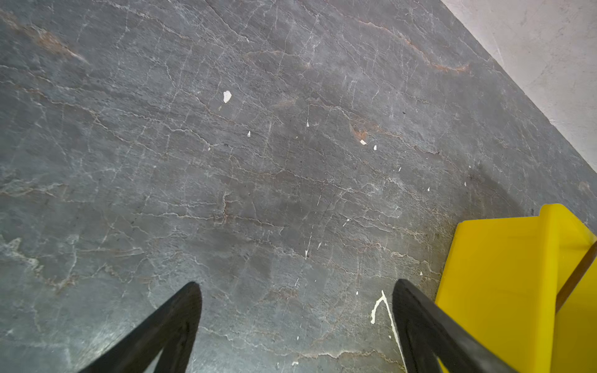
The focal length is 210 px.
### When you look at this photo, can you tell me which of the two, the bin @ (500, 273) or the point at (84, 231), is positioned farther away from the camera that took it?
bin @ (500, 273)

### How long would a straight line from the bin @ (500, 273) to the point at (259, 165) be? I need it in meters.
0.203

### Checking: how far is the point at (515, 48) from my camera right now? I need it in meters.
0.315

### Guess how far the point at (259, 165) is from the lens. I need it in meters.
0.168

